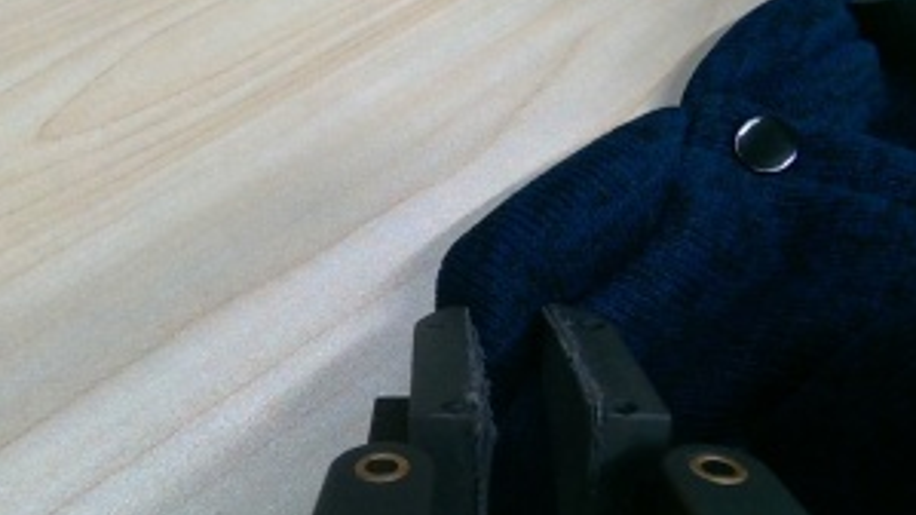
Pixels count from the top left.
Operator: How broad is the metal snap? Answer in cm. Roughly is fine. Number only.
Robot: 1
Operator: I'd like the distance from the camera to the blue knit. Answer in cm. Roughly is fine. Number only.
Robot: 10
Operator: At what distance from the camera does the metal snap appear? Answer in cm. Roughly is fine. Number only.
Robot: 11
